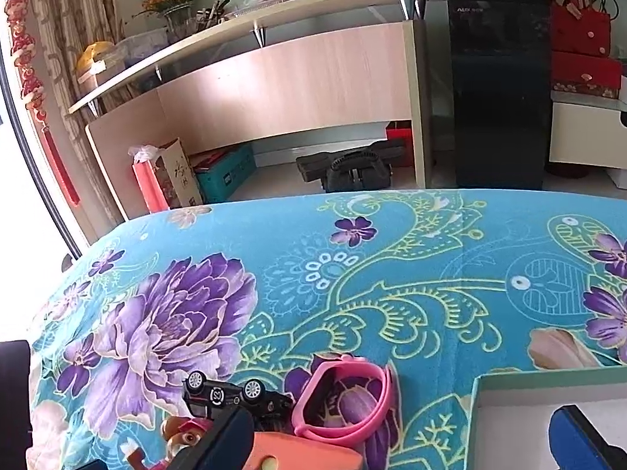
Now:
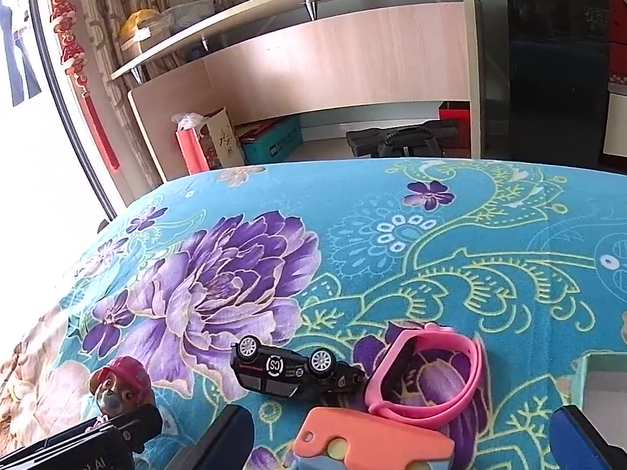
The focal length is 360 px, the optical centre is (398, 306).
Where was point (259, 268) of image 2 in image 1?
[205, 310]
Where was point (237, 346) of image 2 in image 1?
[186, 381]
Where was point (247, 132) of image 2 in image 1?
[201, 161]
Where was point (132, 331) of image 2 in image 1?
[100, 371]
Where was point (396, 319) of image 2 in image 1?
[320, 351]
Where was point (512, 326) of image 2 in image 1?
[422, 351]
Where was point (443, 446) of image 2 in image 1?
[353, 460]
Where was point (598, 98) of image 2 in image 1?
[544, 106]
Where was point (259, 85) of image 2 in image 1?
[211, 114]
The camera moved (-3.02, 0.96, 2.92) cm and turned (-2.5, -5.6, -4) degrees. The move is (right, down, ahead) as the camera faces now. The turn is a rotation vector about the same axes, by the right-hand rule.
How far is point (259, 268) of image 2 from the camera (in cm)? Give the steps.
Match in image 1: (205, 310)
Lens distortion: too large to triangulate
Depth ≈ 26.8 cm
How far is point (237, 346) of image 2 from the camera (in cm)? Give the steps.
Match in image 1: (186, 381)
Lens distortion: too large to triangulate
Depth ≈ 17.5 cm
